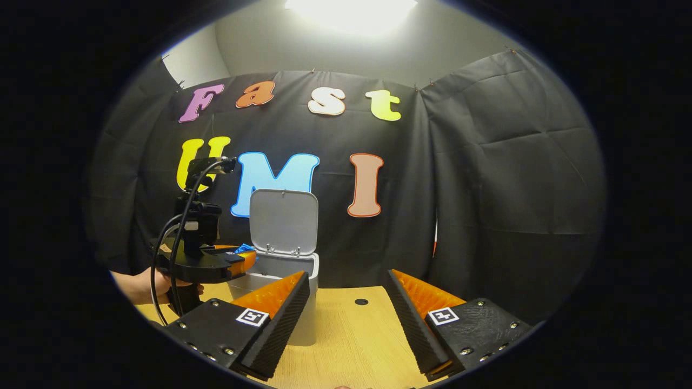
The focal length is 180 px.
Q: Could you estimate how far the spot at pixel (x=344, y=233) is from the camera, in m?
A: Its depth is about 0.694 meters.
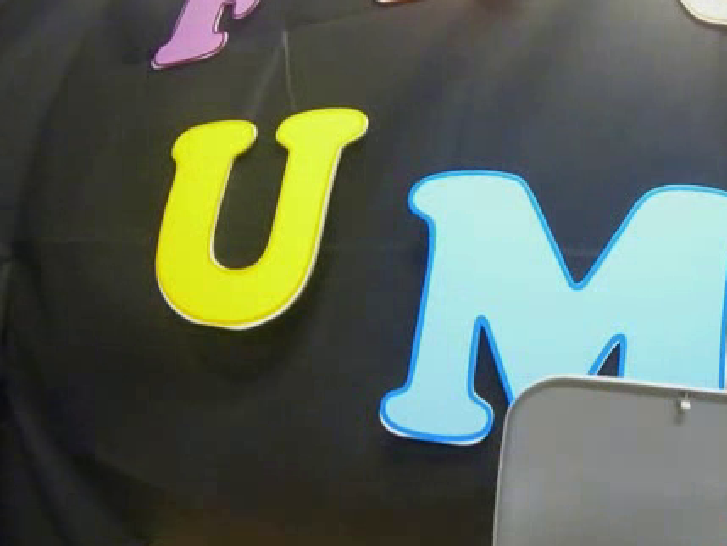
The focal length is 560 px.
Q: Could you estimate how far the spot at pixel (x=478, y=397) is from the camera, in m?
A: Its depth is about 0.466 meters.
